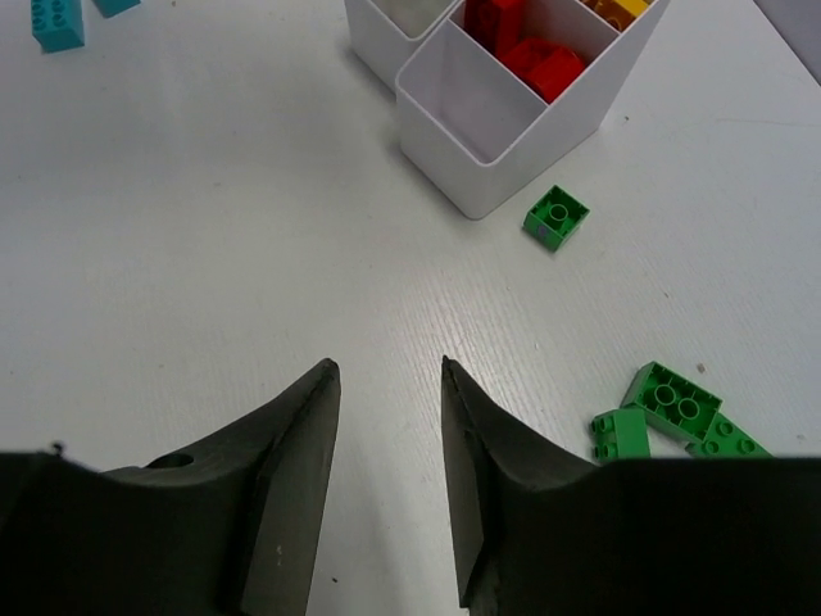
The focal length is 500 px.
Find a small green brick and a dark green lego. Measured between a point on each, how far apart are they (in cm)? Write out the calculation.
Small green brick: pixel (552, 221), depth ≈ 35.6 cm
Dark green lego: pixel (680, 407), depth ≈ 32.2 cm
Difference in the image plane ≈ 14.6 cm
Depth difference = 35.6 - 32.2 = 3.4 cm
Total distance = √(difference in the image plane² + depth difference²) = √(14.6² + 3.4²) = 15.0 cm
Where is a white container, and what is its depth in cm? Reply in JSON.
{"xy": [480, 134], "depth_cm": 37.6}
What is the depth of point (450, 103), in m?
0.379
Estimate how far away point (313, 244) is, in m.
0.371
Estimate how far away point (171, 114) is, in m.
0.410
